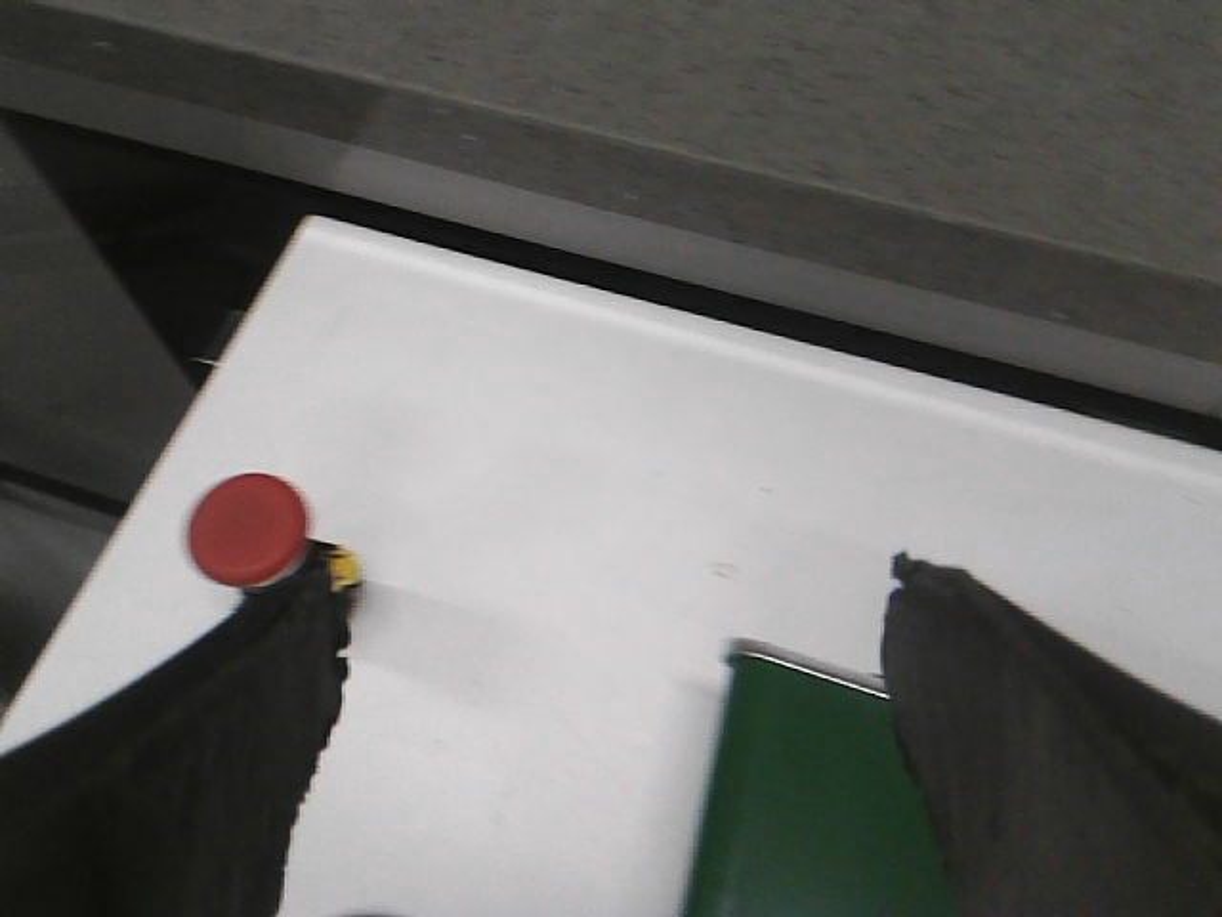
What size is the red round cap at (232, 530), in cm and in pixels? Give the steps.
Actual span: about 3.5 cm
Opposite edges: (189, 530), (306, 530)
Apparent span = 306 - 189 = 117 px
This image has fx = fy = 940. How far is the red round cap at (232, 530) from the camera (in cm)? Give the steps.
Distance = focal length * actual span / apparent span = 940 * 3.5 / 117 = 28.1 cm
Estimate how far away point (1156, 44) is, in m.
0.390
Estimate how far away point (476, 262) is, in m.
0.444
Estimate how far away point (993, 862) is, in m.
0.090
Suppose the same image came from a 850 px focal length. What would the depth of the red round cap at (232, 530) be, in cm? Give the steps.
Distance = focal length * actual span / apparent span = 850 * 3.5 / 117 = 25.4 cm
